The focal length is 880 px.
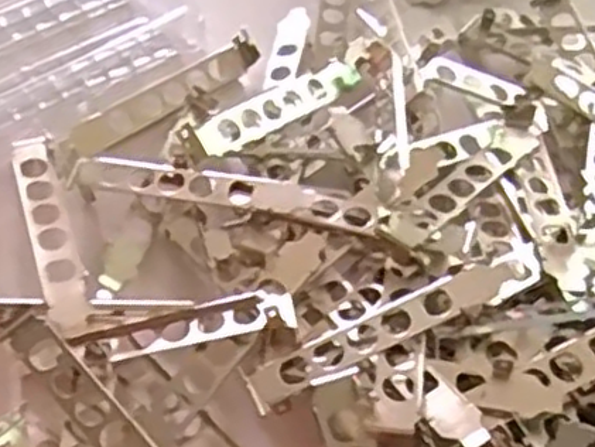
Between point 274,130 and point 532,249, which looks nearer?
point 532,249

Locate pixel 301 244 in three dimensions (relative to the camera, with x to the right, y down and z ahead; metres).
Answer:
(0.002, 0.009, 0.397)

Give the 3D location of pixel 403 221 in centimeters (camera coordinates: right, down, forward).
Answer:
(4.7, -0.1, 39.6)

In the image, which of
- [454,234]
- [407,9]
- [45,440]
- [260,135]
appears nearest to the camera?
[45,440]

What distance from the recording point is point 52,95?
1.527ft

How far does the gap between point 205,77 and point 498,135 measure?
15.7 centimetres

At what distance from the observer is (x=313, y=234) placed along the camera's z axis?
15.68 inches

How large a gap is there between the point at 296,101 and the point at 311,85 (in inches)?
0.54

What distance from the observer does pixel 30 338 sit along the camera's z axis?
36.2 cm

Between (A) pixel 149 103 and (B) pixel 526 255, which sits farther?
(A) pixel 149 103

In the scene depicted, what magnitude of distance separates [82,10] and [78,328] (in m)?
0.211

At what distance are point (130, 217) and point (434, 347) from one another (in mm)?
155

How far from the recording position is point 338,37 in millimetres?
501

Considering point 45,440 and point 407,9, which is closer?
point 45,440

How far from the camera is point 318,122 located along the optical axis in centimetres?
45.8

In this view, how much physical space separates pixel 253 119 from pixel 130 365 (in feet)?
0.455

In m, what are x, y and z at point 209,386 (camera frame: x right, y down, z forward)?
(-0.036, 0.068, 0.363)

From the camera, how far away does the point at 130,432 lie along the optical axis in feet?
1.154

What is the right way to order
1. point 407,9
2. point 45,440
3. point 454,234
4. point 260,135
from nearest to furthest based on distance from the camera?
point 45,440 → point 454,234 → point 260,135 → point 407,9

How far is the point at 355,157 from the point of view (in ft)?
1.416

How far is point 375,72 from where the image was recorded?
0.476m

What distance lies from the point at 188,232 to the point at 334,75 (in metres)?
0.137

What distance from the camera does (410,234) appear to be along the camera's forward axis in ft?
1.286
